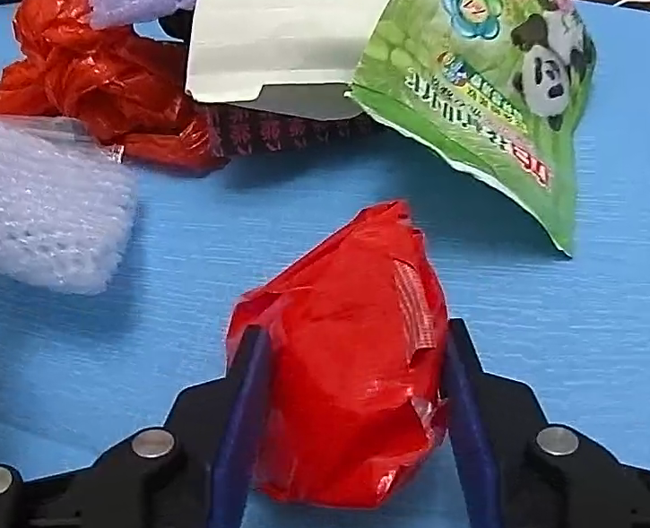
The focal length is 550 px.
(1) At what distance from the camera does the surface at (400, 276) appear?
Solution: Approximately 4.7 in.
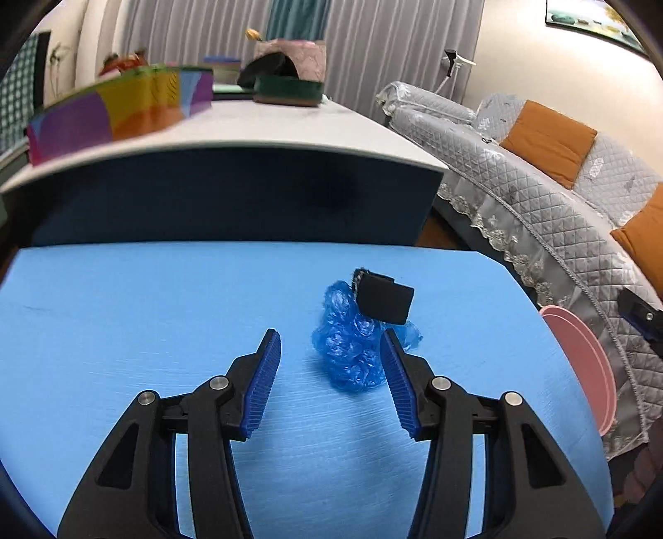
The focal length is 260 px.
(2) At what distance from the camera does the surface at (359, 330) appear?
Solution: Approximately 5.9 in.
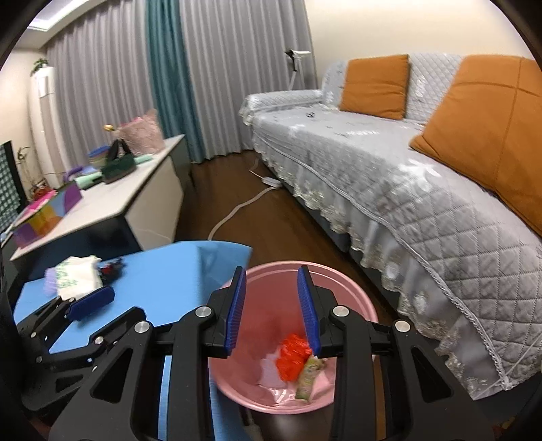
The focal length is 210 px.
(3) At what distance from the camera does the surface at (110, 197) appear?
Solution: Approximately 16.1 in.
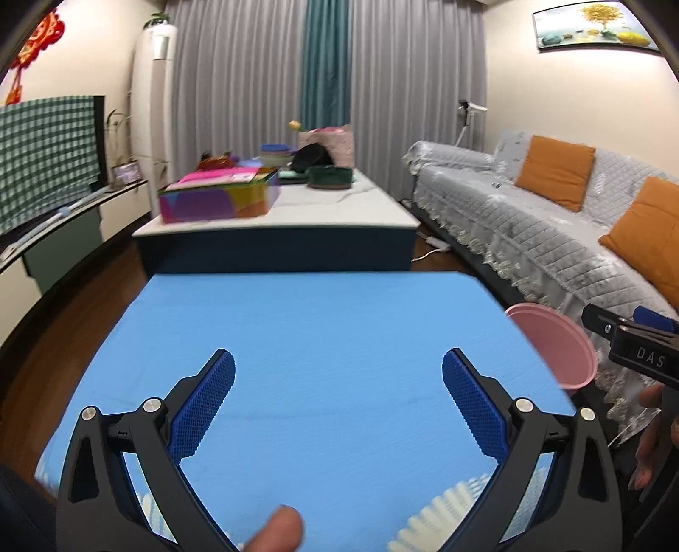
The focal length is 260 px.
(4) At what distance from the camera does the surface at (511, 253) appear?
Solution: Approximately 32.0 in.
